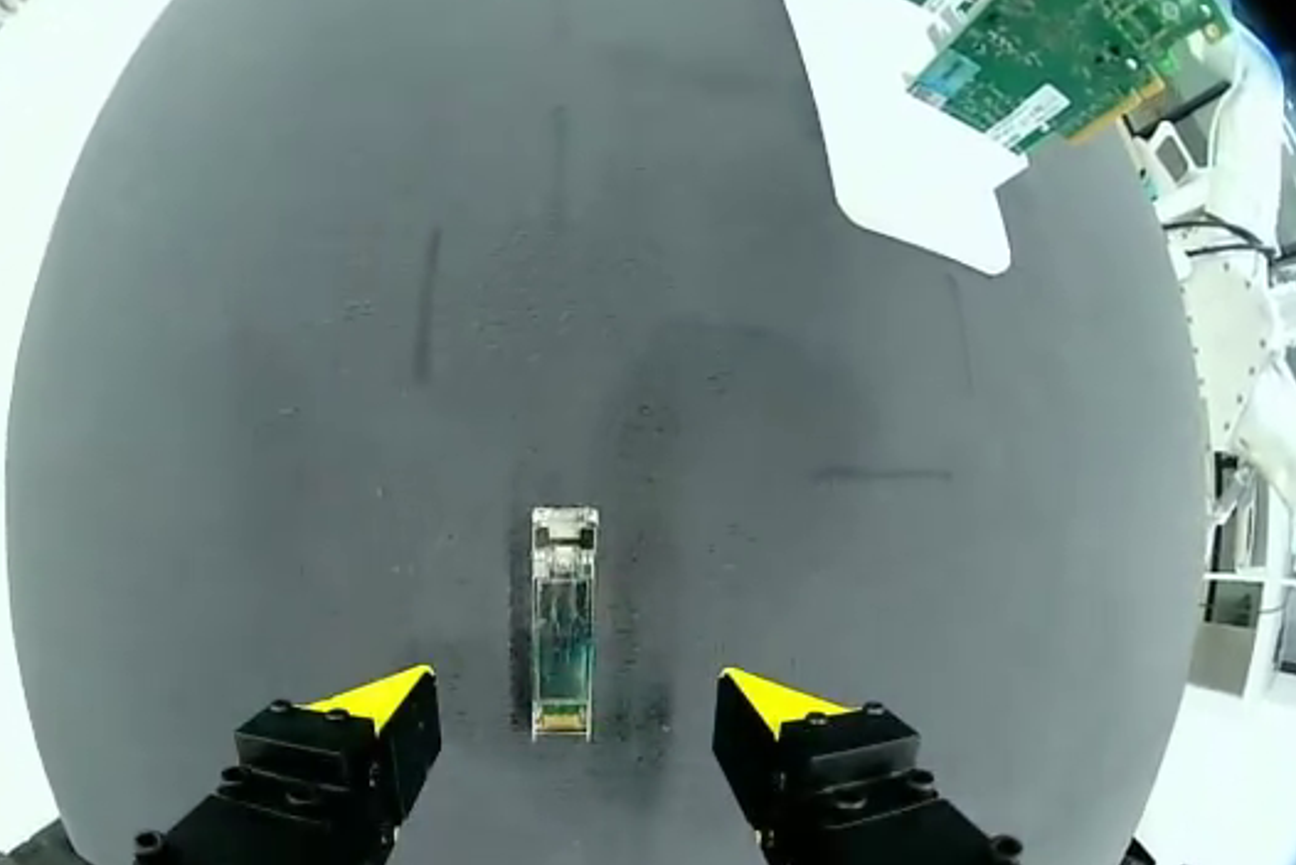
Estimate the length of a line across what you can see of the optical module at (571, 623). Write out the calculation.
Real span ≈ 1.5 cm
Opposite edges: (530, 623), (595, 623)
Span in pixels = 595 − 530 = 65 px
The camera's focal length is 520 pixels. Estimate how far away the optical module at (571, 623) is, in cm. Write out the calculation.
Depth = focal length × real span / span in pixels = 520 × 1.5 / 65 = 12.0 cm
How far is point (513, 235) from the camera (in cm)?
12.3
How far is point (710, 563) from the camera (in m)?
0.124
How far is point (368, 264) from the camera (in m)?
0.120
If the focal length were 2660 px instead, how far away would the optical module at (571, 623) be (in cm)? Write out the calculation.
Depth = focal length × real span / span in pixels = 2660 × 1.5 / 65 = 61.4 cm
